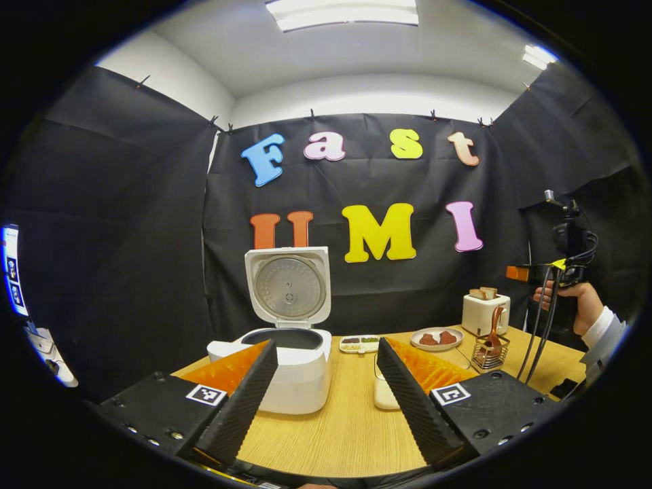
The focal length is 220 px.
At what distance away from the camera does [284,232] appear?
1002mm

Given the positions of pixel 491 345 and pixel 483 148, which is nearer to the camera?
pixel 491 345

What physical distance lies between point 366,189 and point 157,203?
3.193 feet

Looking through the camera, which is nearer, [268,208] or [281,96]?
[268,208]

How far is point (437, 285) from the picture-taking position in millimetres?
890

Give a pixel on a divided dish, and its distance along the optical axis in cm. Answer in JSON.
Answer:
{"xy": [359, 343], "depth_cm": 69.6}

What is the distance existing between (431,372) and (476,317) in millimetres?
718

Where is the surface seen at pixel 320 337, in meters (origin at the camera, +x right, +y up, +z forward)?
(-0.014, -0.250, 0.474)

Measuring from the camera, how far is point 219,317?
3.095ft

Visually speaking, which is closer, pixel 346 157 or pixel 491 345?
pixel 491 345

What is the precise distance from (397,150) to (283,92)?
1404mm

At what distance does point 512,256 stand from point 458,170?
586 mm

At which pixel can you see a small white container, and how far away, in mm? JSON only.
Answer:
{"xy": [384, 397], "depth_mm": 314}

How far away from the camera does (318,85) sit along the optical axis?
1.461 metres

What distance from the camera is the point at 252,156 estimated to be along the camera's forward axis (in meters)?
1.073

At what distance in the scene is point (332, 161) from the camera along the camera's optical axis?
1032 millimetres

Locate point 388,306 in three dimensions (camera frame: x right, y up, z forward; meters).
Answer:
(0.280, -0.317, 0.909)

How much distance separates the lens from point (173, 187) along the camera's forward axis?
2.627ft

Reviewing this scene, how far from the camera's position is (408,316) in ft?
2.916

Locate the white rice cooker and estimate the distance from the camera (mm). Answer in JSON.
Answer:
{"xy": [295, 374], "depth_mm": 283}
